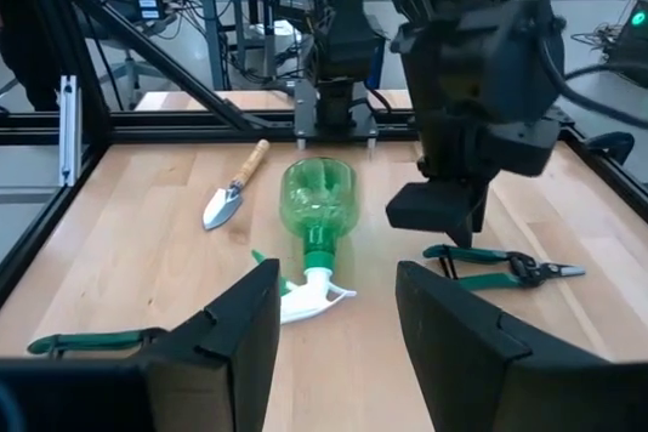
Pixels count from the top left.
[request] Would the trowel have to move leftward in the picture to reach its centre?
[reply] no
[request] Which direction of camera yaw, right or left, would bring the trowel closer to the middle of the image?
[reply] left
